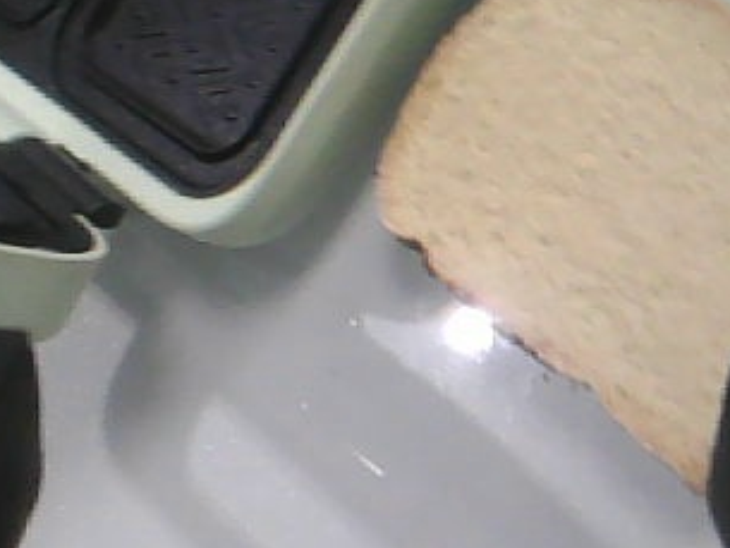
[request] What is the distance between the camera and the surface at (135, 266)? Report lengths in millimetres.
[reply] 443
[request] How far from the camera would you say the surface at (724, 321) is? Report lengths in millimetres.
[reply] 276
[request] Find out if the surface at (432, 350) is farther than 620 mm from the camera
Answer yes or no.
[reply] no
[request] Give me the direct distance from the surface at (135, 266) to the surface at (724, 321). Report lengths in millimetres.
[reply] 239
[request] Camera-wise, the surface at (70, 144) or the surface at (647, 508), which is closer?
[reply] surface at (647, 508)
